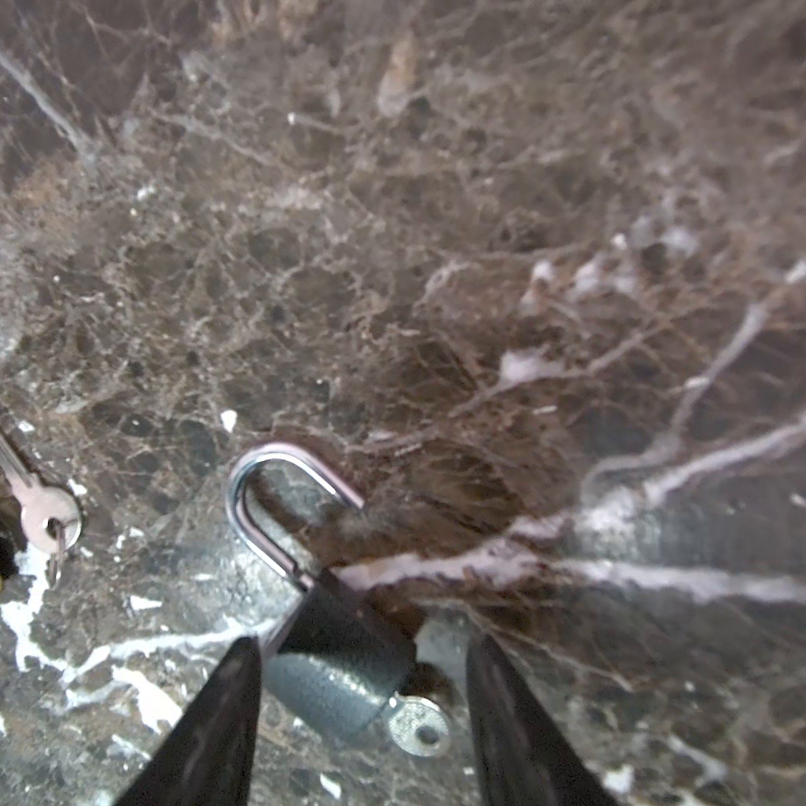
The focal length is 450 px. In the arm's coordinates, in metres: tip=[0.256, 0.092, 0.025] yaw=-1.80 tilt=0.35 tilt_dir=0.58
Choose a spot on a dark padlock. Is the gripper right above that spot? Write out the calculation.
Dark padlock: at (339, 656)
Where the gripper would land: (362, 642)
Gap right in the image ≈ -0.004 m
Gap up in the image ≈ -0.003 m
Image right, in the arm's axes = (cos(yaw), sin(yaw)) = (cos(-1.80), sin(-1.80)) = (-0.227, -0.974)
Image up, in the arm's axes = (-sin(yaw), cos(yaw)) = (0.974, -0.227)
Move = gap right · image right + gap up · image up = -0.004 · (-0.227, -0.974) + (-0.003) · (0.974, -0.227) = (-0.002, 0.005) m
Goal = tip + move = (0.256, 0.092) + (-0.002, 0.005) = (0.254, 0.097) m
Distance to move = √((-0.002)² + 0.005²) = 0.005 m
Lined up (within 0.02 m)? 0.005 < 0.02, so yes
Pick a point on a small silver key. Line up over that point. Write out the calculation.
Small silver key: at (48, 505)
Where the gripper would land: (362, 642)
Gap right in the image ≈ -0.092 m
Gap up in the image ≈ 0.016 m
Image right, in the arm's axes = (cos(yaw), sin(yaw)) = (cos(-1.80), sin(-1.80)) = (-0.227, -0.974)
Image up, in the arm's axes = (-sin(yaw), cos(yaw)) = (0.974, -0.227)
Move = gap right · image right + gap up · image up = -0.092 · (-0.227, -0.974) + 0.016 · (0.974, -0.227) = (0.036, 0.086) m
Goal = tip + move = (0.256, 0.092) + (0.036, 0.086) = (0.292, 0.178) m
Distance to move = √(0.036² + 0.086²) = 0.093 m
Lined up already (within 0.02 m)? 0.093 ≥ 0.02, so no
